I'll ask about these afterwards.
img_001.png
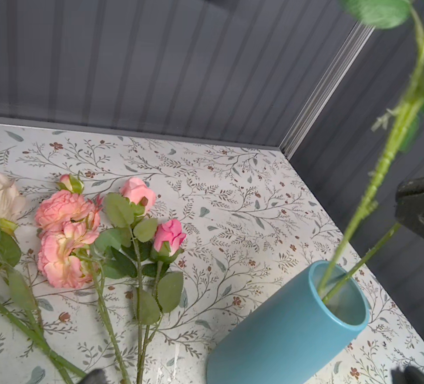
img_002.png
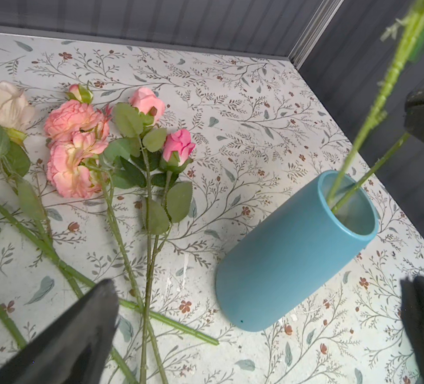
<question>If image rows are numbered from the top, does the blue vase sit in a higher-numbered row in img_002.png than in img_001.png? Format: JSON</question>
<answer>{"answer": "no"}</answer>
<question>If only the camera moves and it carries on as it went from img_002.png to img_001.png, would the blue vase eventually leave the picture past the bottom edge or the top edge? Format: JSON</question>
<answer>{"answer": "the bottom edge"}</answer>
